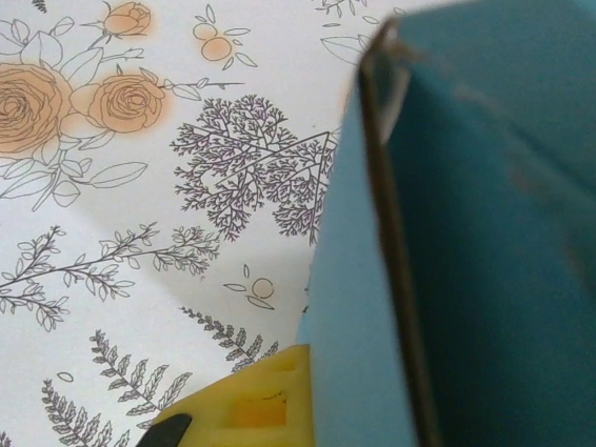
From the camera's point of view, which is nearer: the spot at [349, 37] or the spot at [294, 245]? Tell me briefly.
The spot at [294, 245], it seems.
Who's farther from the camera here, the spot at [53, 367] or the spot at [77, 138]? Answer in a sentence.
The spot at [77, 138] is farther.
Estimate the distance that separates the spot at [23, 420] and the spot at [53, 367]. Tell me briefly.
About 1.6 cm apart.
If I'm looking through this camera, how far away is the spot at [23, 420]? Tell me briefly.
13.0 cm or so.
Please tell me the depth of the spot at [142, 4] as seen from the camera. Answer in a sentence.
I'd say 17.6 cm.
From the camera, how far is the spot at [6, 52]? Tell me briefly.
Roughly 16.4 cm from the viewpoint.
